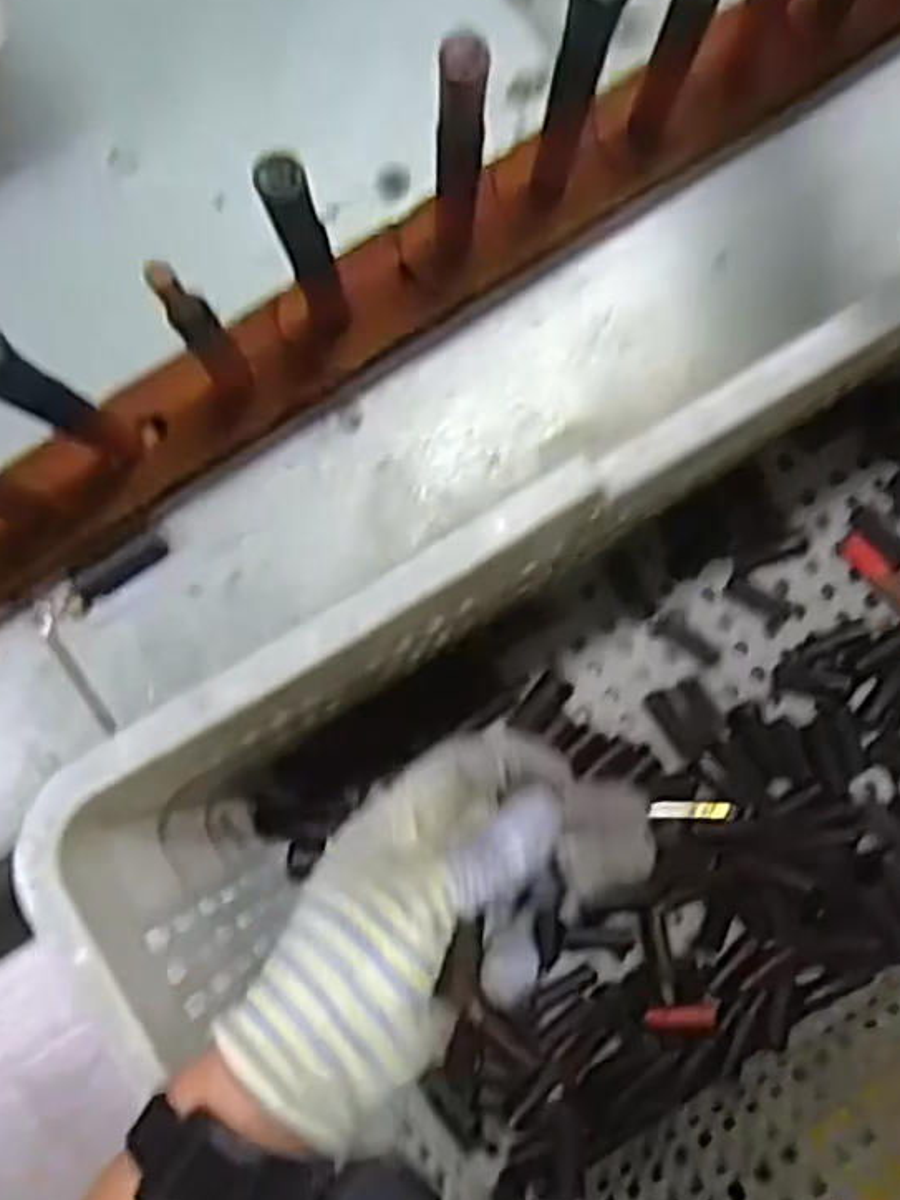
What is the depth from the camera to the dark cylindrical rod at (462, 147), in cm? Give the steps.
Edges: (465, 29), (459, 263)
Actual size parallel to the image plane ≈ 8.8 cm
Size in pixels = sqrt((465 - 459)^2 + (263 - 29)^2) = 234 px
Focal length ≈ 1060 px
Depth = focal length * actual size / size in pixels = 1060 * 8.8 / 234 = 39.9 cm
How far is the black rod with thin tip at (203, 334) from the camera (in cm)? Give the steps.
Edges: (150, 261), (241, 390)
Actual size parallel to the image plane ≈ 6.0 cm
Size in pixels = sqrt((241 - 150)^2 + (390 - 261)^2) = 158 px
Depth = focal length * actual size / size in pixels = 1060 * 6.0 / 158 = 40.3 cm
